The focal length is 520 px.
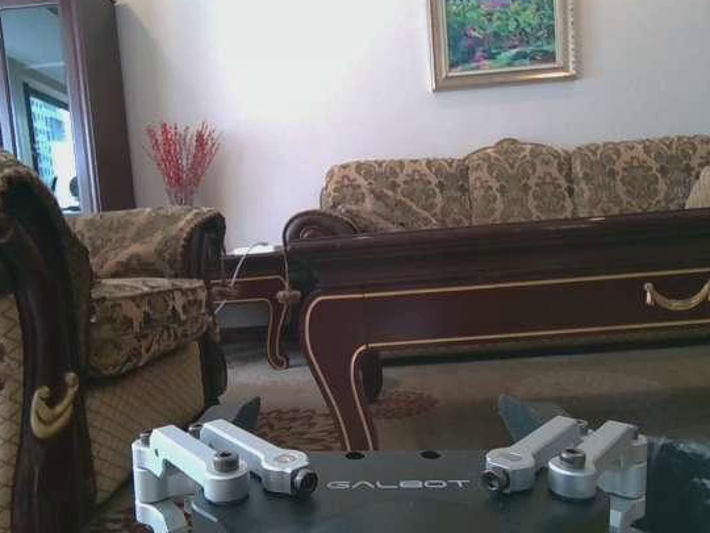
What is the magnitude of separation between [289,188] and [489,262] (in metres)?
2.264

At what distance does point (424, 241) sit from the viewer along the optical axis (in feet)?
2.952

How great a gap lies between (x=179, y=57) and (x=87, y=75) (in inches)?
22.22

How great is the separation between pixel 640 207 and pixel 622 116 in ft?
2.359

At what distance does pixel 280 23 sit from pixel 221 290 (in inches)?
71.46

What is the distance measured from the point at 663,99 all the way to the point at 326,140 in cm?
191.1

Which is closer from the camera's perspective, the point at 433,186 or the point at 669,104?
the point at 433,186

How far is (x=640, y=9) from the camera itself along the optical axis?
2.931 metres

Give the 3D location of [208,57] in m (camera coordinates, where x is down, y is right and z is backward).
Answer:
(-1.211, -0.850, -3.048)

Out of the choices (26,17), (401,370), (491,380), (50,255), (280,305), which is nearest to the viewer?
(50,255)

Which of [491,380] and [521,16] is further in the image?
[521,16]

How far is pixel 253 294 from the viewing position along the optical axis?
2217mm

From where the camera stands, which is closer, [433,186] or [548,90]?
[433,186]

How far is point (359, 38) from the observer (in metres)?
3.010

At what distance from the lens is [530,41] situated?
2956mm

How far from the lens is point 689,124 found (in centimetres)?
293.0

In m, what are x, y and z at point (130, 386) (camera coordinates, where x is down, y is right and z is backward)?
(0.259, -0.485, -1.107)

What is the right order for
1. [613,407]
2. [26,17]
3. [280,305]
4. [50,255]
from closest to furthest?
[50,255] → [613,407] → [280,305] → [26,17]

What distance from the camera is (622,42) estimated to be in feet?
9.648

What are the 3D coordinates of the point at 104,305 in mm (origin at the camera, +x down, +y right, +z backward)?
(75, -474, -976)

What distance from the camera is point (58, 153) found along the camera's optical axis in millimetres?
2743

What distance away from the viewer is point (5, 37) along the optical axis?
270.9cm

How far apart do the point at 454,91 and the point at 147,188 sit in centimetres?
187.0
